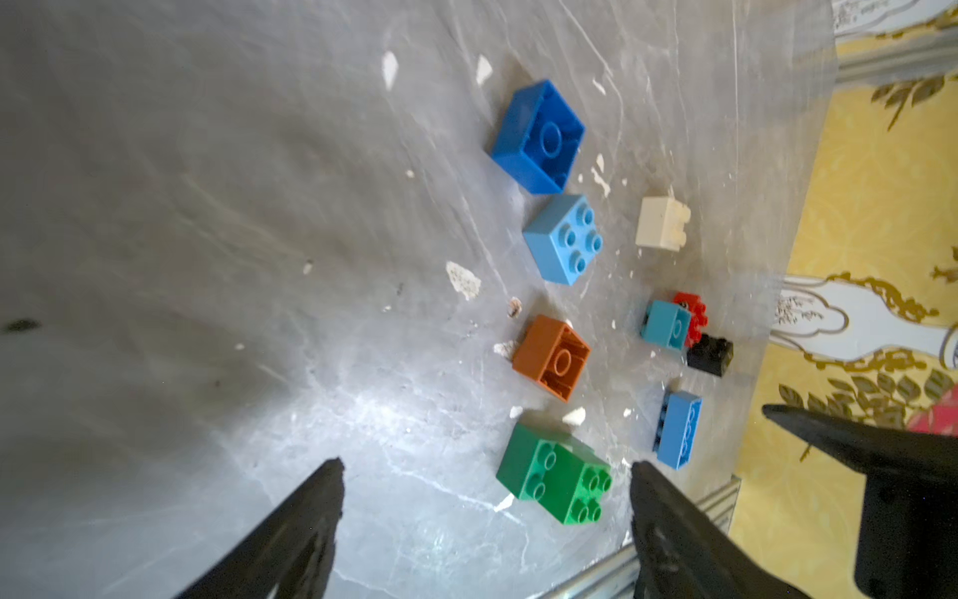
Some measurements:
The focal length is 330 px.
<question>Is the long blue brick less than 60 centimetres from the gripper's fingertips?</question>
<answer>yes</answer>
